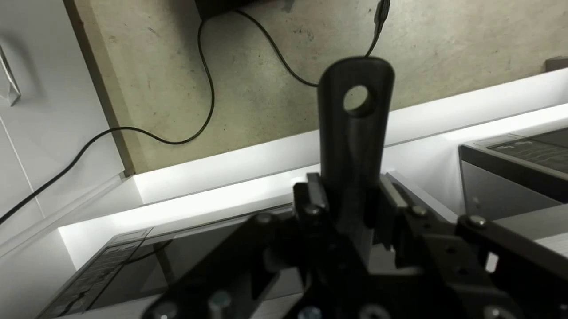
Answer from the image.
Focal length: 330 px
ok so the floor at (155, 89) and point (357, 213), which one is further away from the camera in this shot The floor at (155, 89).
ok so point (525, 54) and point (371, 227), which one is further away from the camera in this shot Point (525, 54).
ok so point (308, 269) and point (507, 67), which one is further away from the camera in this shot Point (507, 67).
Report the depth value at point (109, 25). 110.7 cm.
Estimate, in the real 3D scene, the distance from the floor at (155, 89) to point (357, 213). 116.0 cm.
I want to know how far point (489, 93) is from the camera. 102.5 cm.
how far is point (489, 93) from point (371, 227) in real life 108.5 cm.
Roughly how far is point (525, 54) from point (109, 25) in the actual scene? 141.8 cm.
